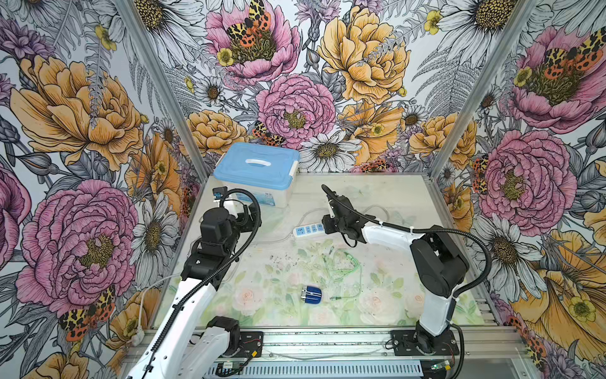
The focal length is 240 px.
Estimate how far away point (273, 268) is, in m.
0.920
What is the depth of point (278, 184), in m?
0.958
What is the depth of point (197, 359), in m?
0.528
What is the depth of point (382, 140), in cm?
112.7
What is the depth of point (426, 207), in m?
1.115
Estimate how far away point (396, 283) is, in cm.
88.3
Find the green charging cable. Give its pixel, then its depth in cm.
(360, 267), 92.7 cm
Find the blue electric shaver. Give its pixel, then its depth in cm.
(312, 295), 82.4 cm
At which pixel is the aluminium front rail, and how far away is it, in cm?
(281, 344), 76.9 cm
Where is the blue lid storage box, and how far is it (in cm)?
(265, 171), 101.0 cm
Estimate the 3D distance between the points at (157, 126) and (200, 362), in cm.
79.6
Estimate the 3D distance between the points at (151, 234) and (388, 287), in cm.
87.2
